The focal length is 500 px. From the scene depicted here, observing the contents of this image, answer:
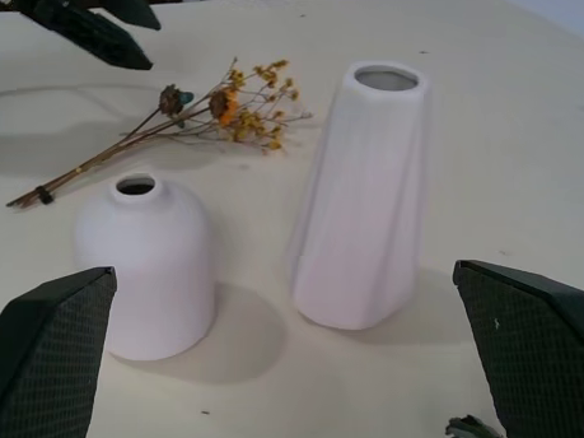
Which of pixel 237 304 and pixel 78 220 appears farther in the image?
pixel 237 304

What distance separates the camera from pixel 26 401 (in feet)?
0.196

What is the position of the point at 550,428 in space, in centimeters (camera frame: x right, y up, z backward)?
(3.8, -3.1, -7.5)

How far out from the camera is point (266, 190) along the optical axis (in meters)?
0.407

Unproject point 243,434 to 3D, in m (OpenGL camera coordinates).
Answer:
(-0.024, -0.109, -0.250)

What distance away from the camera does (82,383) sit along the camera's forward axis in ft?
0.257

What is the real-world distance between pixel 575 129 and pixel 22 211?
0.520 m

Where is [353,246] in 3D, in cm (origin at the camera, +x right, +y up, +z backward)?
(3.2, -1.5, -27.1)

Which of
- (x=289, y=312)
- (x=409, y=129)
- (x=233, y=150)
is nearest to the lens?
(x=409, y=129)

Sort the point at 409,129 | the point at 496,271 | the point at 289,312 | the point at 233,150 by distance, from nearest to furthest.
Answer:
the point at 496,271 → the point at 409,129 → the point at 289,312 → the point at 233,150

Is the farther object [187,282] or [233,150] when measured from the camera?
[233,150]

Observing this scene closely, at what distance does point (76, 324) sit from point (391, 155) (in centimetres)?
19.2

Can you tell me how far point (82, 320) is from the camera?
0.080 meters

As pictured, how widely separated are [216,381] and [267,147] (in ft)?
0.788

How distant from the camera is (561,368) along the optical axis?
73mm

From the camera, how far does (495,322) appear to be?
0.300 feet

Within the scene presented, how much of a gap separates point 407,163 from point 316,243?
0.065m

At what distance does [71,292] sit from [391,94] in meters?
0.187

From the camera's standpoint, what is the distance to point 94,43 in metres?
0.360

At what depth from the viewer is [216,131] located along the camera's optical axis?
460mm

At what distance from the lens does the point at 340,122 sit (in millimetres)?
247

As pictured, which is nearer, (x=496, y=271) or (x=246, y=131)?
(x=496, y=271)

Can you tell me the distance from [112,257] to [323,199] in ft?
0.363
